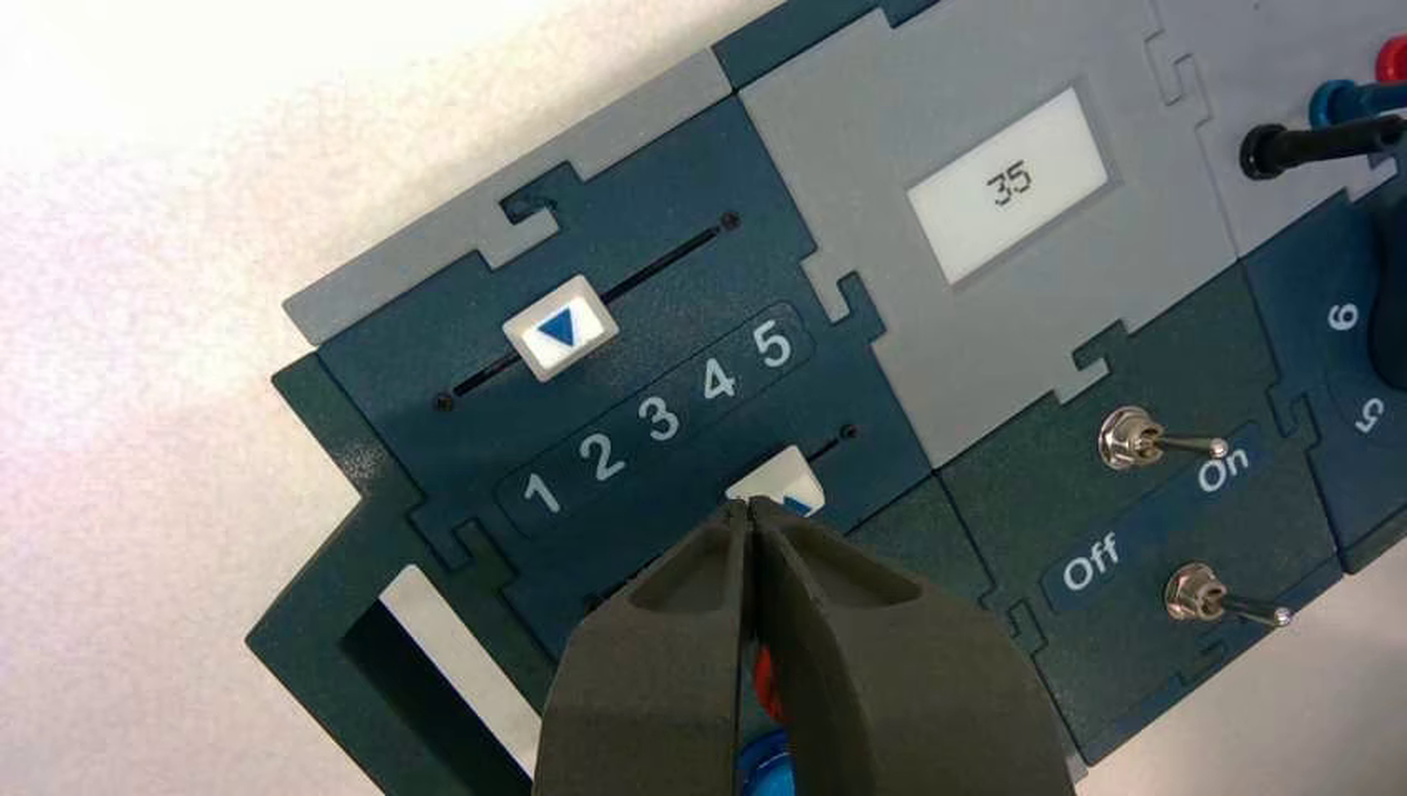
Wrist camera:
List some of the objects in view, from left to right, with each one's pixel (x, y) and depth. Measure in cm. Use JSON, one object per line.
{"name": "small display screen", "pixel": [1001, 191], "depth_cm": 17.1}
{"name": "metal toggle switch", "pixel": [1129, 438], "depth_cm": 18.5}
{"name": "metal toggle switch", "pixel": [1195, 592], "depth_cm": 19.7}

